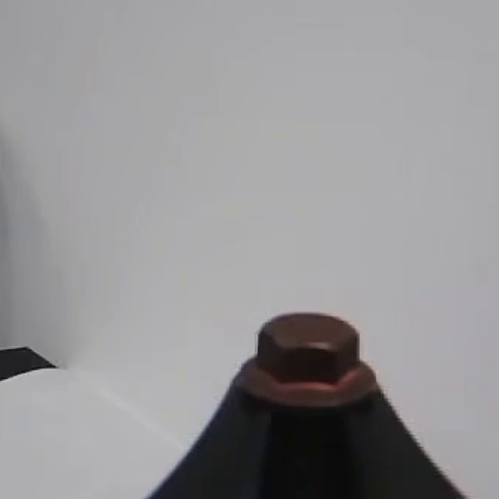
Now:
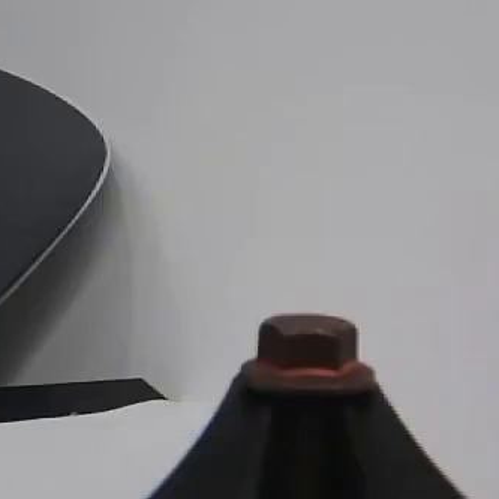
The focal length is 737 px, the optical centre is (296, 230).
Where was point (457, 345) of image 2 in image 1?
[348, 288]
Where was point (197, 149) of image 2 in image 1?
[69, 99]
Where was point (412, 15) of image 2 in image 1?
out of view
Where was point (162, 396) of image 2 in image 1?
[51, 364]
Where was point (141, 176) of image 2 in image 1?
[11, 131]
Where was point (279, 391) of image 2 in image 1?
on the gripper
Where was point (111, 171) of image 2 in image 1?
out of view
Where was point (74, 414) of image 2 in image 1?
out of view
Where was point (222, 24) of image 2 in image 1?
out of view
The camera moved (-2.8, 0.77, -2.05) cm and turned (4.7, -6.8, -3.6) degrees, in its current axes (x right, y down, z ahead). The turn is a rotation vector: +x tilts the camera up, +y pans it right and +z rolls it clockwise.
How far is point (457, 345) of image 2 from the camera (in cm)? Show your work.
Same point in image 1: (348, 288)
Lens distortion: small
With the camera's turn undone = (348, 288) rotated by (-4.7, 6.8, 3.6) degrees = (432, 357)
Shift in x = 432 - 457 = -25 px
Pixels from centre = 432 - 296 = 136 px
Depth = (focal length · move right - pixels from centre · move ahead) / shift = (737 · (-2.8) - 136 · (-2.05)) / (-25) = (-2063.6 - (-278.8)) / (-25) = -1784.8 / (-25) = 71.4 cm
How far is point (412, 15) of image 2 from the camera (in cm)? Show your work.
Same point in image 1: out of view, so can't triangulate
Estimated depth ≈ 75.6 cm
